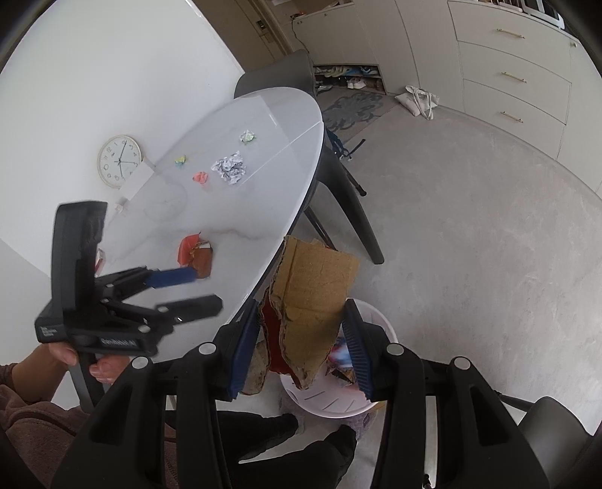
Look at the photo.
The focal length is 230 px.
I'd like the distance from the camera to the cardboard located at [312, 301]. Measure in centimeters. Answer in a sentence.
From where the picture was taken, the cardboard located at [312, 301] is about 11.8 centimeters away.
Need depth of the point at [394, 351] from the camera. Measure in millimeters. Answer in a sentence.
The point at [394, 351] lies at roughly 76 millimeters from the camera.
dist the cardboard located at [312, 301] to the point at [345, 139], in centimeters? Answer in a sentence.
The actual distance between the cardboard located at [312, 301] and the point at [345, 139] is close to 173.6 centimeters.
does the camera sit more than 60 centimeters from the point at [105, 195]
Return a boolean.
True
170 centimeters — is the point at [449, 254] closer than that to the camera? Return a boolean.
True
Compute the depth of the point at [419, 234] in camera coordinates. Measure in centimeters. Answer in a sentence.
The range from the camera to the point at [419, 234] is 100.2 centimeters.
